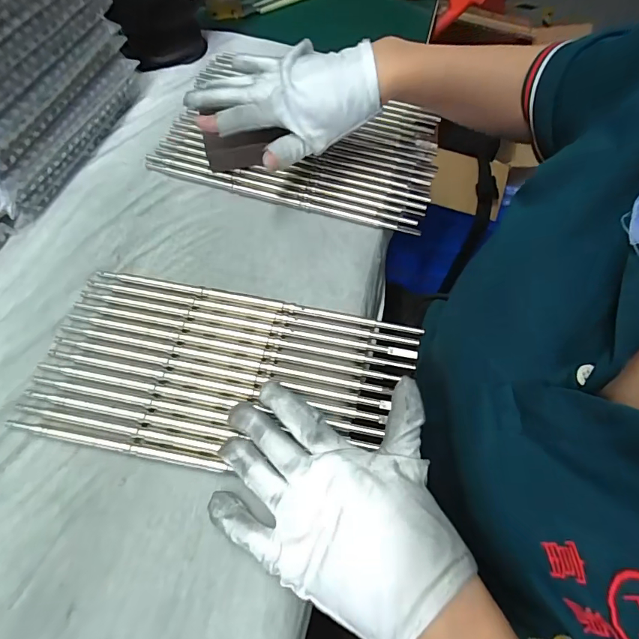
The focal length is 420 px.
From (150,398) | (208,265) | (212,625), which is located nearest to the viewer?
(212,625)

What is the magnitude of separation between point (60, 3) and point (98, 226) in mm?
174

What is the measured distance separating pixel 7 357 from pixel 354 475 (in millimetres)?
271

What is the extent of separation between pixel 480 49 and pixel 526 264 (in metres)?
0.212

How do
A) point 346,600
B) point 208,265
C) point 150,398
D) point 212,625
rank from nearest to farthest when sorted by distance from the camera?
point 346,600 < point 212,625 < point 150,398 < point 208,265

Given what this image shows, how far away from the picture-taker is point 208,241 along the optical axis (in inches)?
14.39

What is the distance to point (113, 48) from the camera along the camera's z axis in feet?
1.294

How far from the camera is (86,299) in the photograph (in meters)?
0.344

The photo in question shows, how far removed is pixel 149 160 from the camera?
15.81 inches

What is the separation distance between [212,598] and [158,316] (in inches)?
7.44

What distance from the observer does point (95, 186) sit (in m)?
0.389

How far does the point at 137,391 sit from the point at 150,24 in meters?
0.380

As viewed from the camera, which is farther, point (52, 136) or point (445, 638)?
point (52, 136)

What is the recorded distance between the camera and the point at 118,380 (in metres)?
0.314

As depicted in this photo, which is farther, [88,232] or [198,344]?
[88,232]

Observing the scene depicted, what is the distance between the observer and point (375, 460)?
0.253 m

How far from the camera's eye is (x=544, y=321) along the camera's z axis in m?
0.230

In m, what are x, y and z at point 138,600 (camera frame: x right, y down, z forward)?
(-0.103, 0.160, 0.267)

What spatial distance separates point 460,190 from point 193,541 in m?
0.580

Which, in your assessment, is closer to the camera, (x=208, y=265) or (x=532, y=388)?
(x=532, y=388)

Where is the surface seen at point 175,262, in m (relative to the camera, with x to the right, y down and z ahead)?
(-0.119, -0.049, 0.357)

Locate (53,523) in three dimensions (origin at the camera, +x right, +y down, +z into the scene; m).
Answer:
(-0.163, 0.124, 0.284)

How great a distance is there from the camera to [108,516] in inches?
11.23
